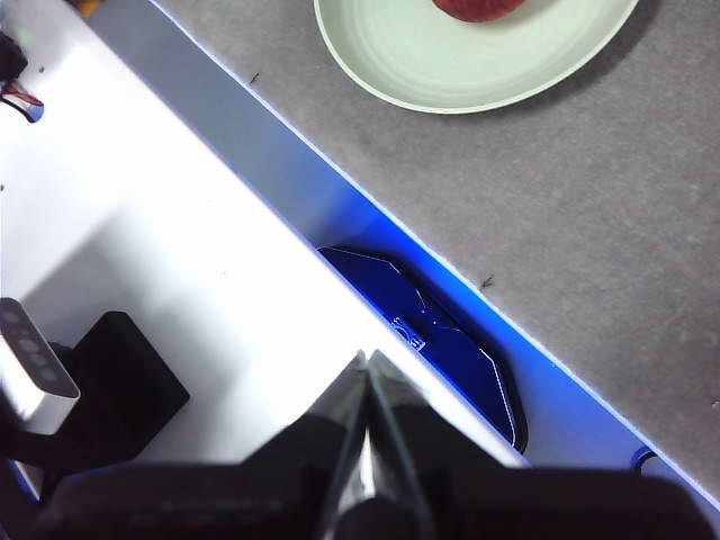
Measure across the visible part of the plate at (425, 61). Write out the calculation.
Physical size ~ 15.3 cm
Edge pixels: (333, 56), (592, 56)
Size in pixels = 592 - 333 = 259 px
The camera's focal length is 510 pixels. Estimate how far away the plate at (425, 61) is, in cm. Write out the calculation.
Distance = focal length * physical size / size in pixels = 510 * 15.3 / 259 = 30.1 cm
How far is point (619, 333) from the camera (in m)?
0.273
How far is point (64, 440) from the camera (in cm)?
34.5
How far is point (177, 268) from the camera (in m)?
0.368
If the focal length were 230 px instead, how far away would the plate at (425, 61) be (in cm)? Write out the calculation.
Distance = focal length * physical size / size in pixels = 230 * 15.3 / 259 = 13.6 cm
